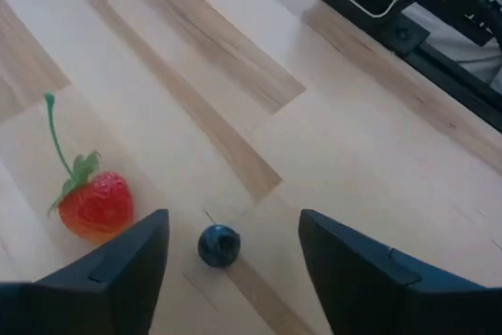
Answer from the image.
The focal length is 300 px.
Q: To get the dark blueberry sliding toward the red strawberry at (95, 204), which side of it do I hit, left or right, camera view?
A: right
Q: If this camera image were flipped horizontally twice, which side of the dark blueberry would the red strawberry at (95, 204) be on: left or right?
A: left
